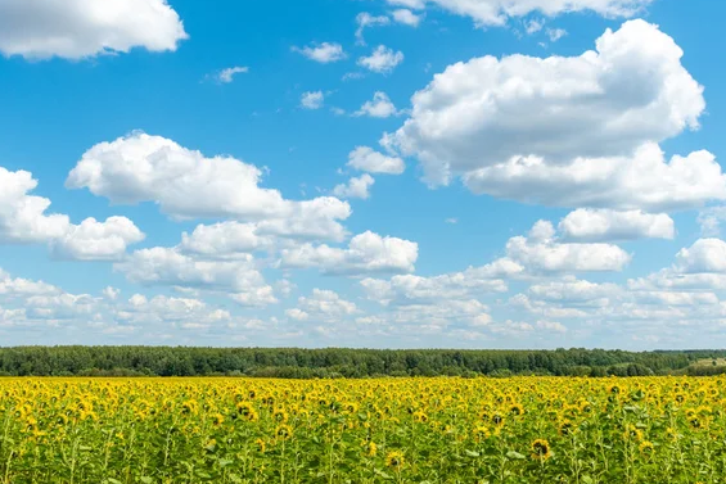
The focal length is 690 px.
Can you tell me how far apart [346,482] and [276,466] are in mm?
1461

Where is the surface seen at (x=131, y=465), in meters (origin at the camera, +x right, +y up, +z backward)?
(-4.69, -4.53, -13.98)

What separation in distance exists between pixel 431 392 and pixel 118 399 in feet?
35.0

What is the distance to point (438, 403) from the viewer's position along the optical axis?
21604mm

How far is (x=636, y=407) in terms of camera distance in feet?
45.1

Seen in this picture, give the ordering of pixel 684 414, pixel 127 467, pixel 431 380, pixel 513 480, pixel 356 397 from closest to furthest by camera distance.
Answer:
1. pixel 513 480
2. pixel 127 467
3. pixel 684 414
4. pixel 356 397
5. pixel 431 380

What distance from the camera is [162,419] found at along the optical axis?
15108mm

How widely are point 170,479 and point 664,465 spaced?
9383 millimetres

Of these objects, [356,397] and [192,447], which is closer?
[192,447]

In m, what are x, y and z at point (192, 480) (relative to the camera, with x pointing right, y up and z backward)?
(-2.93, -4.10, -11.82)

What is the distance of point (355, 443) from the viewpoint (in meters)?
13.0

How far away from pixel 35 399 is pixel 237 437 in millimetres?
9994

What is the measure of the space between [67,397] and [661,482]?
1634 cm

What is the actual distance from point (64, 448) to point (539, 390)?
17011mm

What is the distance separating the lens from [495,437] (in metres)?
12.1

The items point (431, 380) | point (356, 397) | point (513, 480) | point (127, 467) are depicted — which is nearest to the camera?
point (513, 480)

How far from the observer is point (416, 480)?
46.2ft

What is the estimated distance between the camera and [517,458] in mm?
11508

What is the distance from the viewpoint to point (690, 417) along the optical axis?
15536 millimetres

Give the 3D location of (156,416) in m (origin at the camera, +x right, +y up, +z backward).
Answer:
(-4.77, -4.03, -15.89)

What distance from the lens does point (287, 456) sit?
1231 centimetres

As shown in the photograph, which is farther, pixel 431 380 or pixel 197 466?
pixel 431 380
